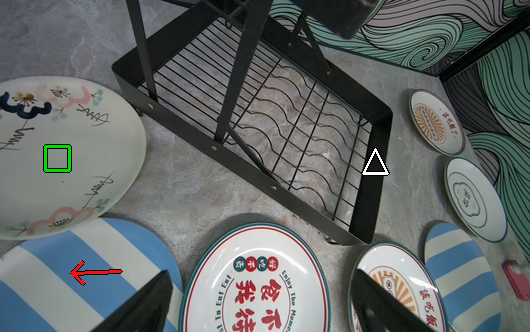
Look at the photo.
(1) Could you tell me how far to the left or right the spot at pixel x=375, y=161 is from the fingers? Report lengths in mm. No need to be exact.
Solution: 218 mm to the right
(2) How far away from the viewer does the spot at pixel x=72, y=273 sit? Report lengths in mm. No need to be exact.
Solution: ~207 mm
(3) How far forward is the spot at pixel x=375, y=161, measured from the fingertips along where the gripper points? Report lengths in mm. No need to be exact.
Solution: ~254 mm
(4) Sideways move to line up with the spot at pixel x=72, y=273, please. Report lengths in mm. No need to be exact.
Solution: 210 mm to the left
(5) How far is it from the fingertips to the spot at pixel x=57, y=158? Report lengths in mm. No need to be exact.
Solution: ~301 mm
